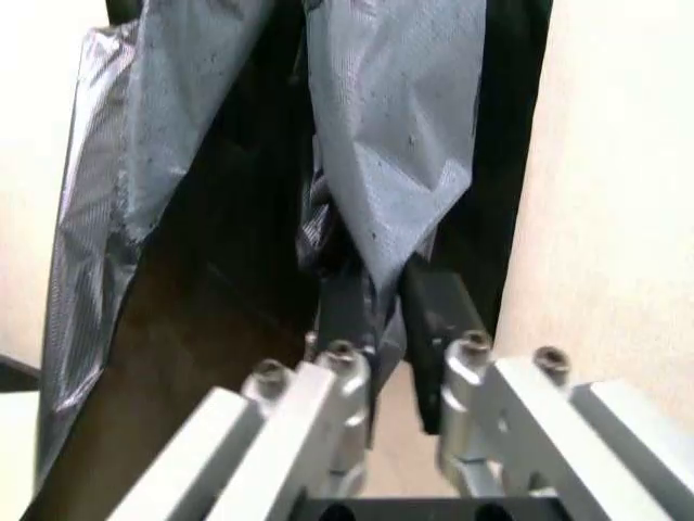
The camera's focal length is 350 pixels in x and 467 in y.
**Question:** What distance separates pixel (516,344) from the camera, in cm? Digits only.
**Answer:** 31.1

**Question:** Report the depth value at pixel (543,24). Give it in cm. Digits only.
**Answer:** 22.4

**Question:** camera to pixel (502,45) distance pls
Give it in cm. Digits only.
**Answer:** 23.1

